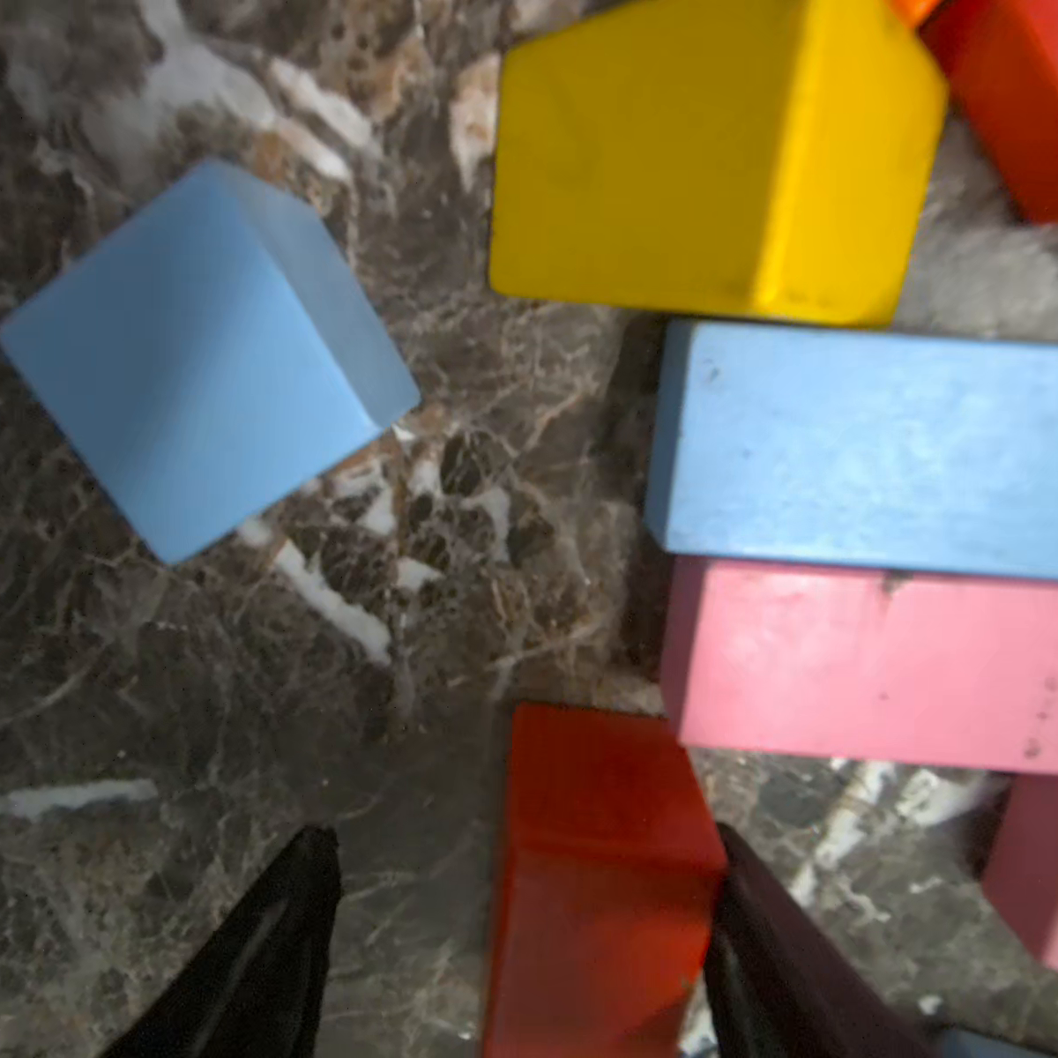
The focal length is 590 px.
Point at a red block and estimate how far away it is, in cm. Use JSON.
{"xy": [610, 846], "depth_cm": 7.9}
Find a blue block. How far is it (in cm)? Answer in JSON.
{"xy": [211, 365], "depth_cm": 6.2}
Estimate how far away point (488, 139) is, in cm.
8.1
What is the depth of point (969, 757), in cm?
8.7
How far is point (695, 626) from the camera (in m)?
0.084
